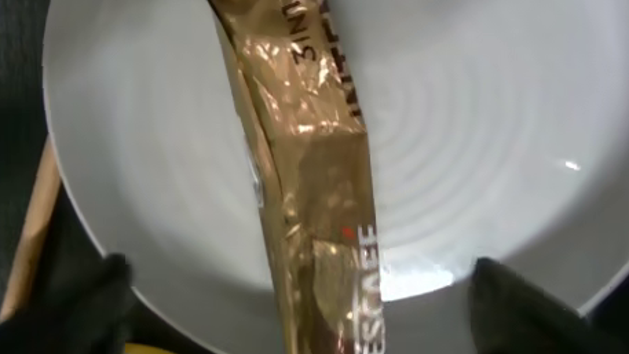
Pointing the fingers straight at the gold foil wrapper @ [302, 171] calls for a shift of 0.001 m to the right and 0.003 m up.
Along where the gripper points, the separation between its tips and the gold foil wrapper @ [302, 171] is 0.038 m.
